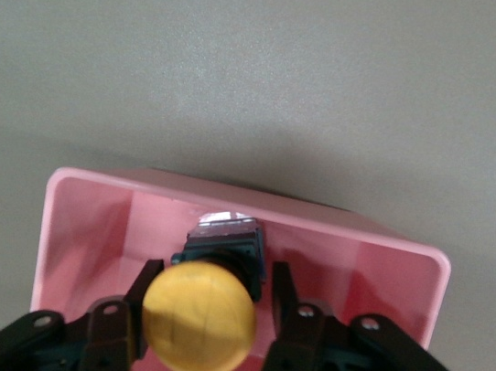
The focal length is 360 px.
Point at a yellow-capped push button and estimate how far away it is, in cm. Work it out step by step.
Location: (199, 313)
Opposite edges: (142, 315), (255, 315)
Size in pixels = 255 - 142 = 113 px
Physical size ~ 3.7 cm
Depth = focal length * physical size / size in pixels = 360 * 3.7 / 113 = 11.8 cm
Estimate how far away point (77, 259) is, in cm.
14.9
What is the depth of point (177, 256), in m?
0.149
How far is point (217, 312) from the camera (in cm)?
11.3
